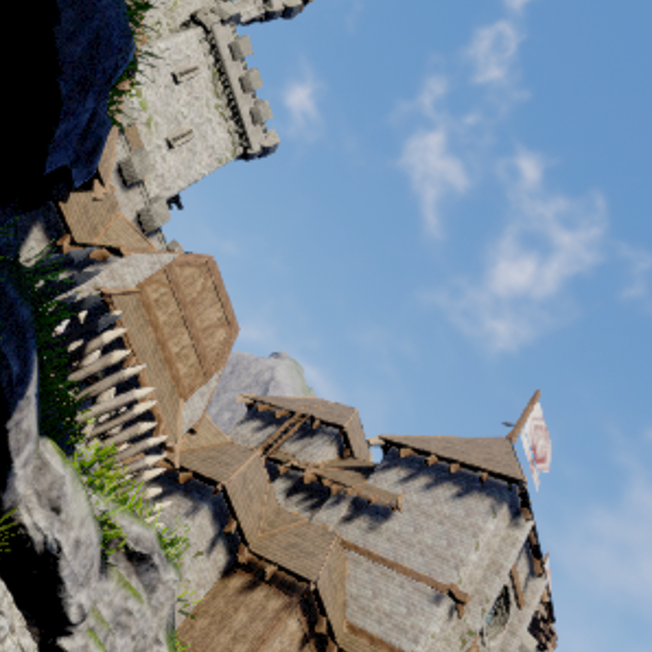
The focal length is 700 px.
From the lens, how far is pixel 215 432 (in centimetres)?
3013

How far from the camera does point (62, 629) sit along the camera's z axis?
1166cm

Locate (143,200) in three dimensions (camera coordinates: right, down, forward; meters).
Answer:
(-10.28, -7.14, 38.32)

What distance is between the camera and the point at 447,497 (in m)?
31.1

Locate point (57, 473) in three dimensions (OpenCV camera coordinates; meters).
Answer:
(-3.96, 2.07, 10.81)

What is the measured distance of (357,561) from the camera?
2974 centimetres

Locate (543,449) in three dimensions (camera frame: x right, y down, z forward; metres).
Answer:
(11.48, 6.11, 40.00)

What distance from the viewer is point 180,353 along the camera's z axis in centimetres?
2346

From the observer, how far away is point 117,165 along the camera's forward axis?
36547 millimetres

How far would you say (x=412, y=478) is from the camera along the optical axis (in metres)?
32.5

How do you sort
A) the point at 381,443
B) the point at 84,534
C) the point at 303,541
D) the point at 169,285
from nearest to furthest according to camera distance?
the point at 84,534 < the point at 169,285 < the point at 303,541 < the point at 381,443

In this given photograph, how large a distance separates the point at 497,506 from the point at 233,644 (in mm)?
11671

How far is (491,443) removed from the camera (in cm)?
3578

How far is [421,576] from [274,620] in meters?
6.40

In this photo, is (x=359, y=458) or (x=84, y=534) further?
(x=359, y=458)

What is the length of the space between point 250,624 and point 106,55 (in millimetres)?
23410

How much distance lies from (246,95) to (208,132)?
4375mm

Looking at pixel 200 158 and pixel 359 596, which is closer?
pixel 359 596

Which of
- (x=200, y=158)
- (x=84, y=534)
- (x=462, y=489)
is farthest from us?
(x=200, y=158)

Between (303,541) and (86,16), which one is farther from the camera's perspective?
(303,541)

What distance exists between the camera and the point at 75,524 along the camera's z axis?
1121 centimetres

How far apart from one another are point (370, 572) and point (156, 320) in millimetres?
13453

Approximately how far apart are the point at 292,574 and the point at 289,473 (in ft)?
29.7
